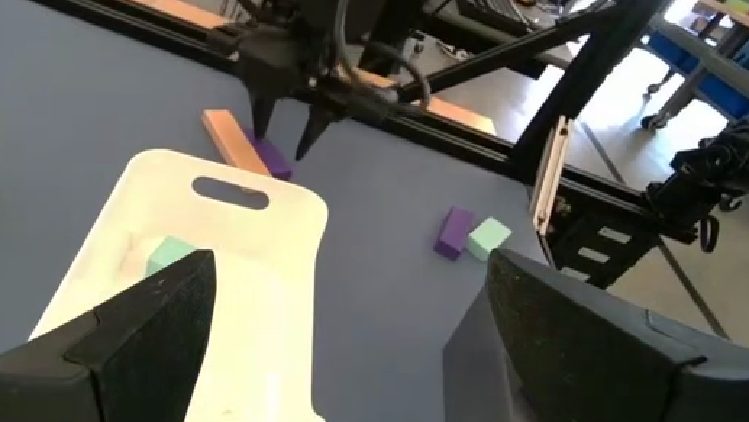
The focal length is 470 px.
Cropping in from just one edge, from which edge, top or bottom, would the salmon-orange bar survive longer than the teal block at x=488, y=235? -> bottom
Which would be the incorrect pick if the instruction was 'take the one on the right in this view', the teal block at x=488, y=235 or the salmon-orange bar? -> the salmon-orange bar
Imagine showing someone this image flipped left-to-right; which object would they see farther left, the purple block at x=457, y=224 or the salmon-orange bar? -> the purple block
Which of the teal block at x=488, y=235 or the salmon-orange bar survives longer if the picture is cropped downward from its top? -> the teal block
Which side of the teal block at x=488, y=235 do I nudge, left or right, so it ends up closer to the middle of the image? -> right
